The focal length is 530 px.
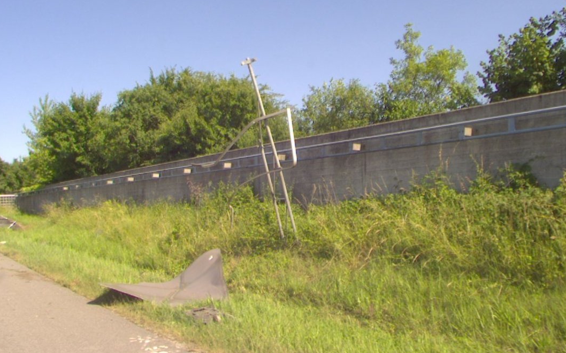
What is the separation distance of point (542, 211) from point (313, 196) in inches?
224

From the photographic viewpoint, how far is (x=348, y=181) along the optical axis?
35.9 ft

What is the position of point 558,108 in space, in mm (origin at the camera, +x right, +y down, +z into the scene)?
(3864, -913, 7605)

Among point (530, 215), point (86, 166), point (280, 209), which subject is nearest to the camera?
point (530, 215)

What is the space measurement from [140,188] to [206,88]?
15.1 feet

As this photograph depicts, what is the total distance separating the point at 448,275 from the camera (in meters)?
7.19

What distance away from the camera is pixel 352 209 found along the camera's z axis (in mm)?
9946

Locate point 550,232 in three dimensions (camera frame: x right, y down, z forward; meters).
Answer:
(3.26, 0.67, 6.54)

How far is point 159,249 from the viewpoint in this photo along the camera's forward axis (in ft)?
43.5

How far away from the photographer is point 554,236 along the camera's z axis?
648 centimetres

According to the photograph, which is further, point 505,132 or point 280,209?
point 280,209

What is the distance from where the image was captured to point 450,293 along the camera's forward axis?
6761 millimetres

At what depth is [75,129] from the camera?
29578mm

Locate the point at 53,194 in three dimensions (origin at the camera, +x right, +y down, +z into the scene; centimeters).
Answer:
(-1411, 108, 3170)

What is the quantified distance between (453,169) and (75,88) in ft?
85.2

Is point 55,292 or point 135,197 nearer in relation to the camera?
point 55,292

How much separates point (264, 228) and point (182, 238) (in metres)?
2.92

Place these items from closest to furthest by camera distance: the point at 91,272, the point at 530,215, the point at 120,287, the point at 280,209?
the point at 530,215 < the point at 120,287 < the point at 91,272 < the point at 280,209

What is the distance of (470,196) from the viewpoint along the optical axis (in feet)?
26.9

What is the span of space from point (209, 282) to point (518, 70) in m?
6.82

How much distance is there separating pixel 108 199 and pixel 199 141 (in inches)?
266

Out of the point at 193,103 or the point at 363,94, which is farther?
the point at 193,103

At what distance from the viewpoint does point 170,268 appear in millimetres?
11744
